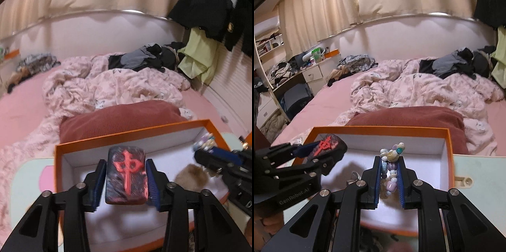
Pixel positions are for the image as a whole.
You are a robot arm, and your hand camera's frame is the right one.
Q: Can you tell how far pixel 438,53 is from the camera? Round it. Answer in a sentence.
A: It's 93 centimetres away.
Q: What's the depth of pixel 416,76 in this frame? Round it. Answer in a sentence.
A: It's about 54 centimetres away.
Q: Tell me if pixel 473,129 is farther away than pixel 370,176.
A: Yes
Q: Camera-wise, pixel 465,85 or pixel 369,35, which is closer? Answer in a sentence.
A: It looks like pixel 465,85 is nearer.
